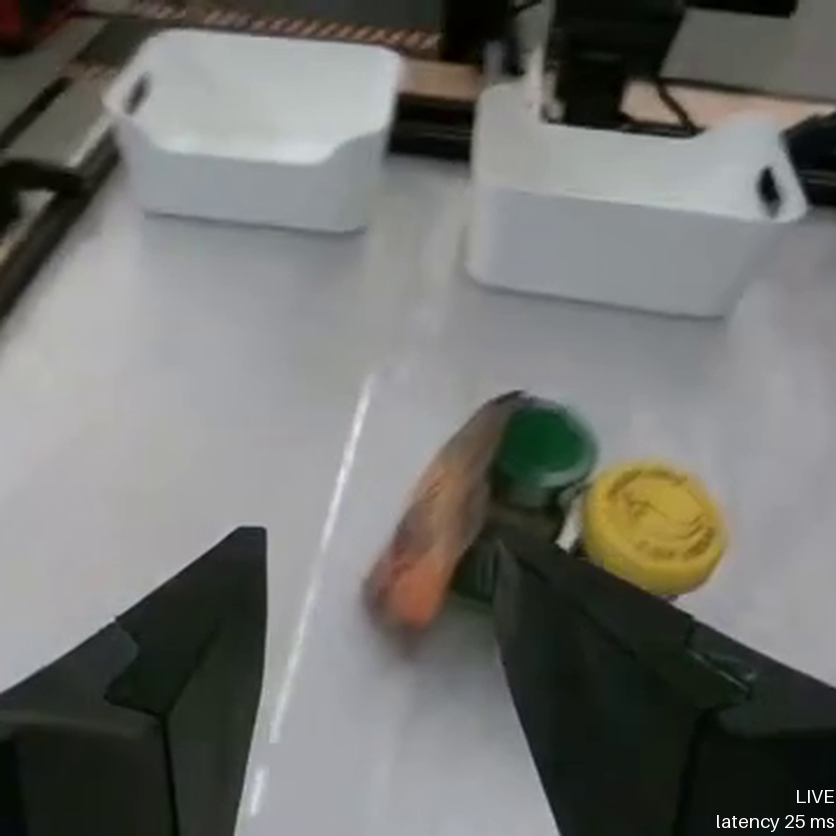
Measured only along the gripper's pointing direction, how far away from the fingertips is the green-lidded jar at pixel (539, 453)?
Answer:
0.167 m
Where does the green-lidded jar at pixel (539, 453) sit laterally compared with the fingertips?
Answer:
right: 0.075 m
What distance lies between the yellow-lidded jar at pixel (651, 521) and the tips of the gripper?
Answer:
0.185 m
